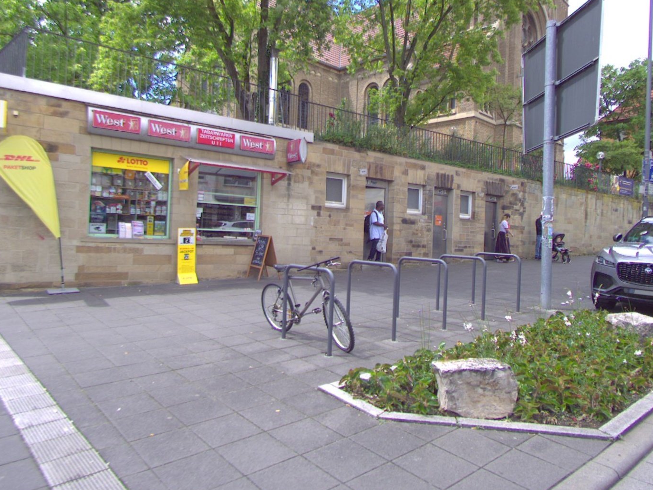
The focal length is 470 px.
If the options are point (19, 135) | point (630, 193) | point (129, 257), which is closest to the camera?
point (19, 135)

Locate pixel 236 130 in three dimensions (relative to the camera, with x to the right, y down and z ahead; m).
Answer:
(-2.01, -2.46, 10.49)

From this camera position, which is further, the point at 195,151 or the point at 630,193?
the point at 630,193

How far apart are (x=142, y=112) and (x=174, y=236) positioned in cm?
248

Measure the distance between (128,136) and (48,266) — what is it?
108 inches

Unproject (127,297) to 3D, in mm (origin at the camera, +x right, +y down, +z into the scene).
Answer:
(-3314, 827, 7918)

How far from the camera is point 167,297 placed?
7.95m

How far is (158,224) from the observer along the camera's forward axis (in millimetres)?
9867

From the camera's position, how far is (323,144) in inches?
471

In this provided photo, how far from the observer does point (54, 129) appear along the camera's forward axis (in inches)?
334

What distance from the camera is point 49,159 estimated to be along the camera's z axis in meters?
8.48

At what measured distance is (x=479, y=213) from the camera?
15.8 m

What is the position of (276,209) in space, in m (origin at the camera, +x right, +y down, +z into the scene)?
(-1.20, -0.82, 11.31)

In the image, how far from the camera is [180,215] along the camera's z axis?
994 cm

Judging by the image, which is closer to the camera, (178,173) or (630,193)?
(178,173)

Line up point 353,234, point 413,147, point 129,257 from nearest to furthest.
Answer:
1. point 129,257
2. point 353,234
3. point 413,147

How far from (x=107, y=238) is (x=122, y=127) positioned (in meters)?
2.07

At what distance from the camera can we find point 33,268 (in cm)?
840

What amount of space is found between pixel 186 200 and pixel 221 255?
1.40 m

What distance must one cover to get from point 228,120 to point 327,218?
11.2 feet

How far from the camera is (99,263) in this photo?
29.7 feet

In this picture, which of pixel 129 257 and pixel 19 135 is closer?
pixel 19 135

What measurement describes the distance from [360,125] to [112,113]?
20.1 ft
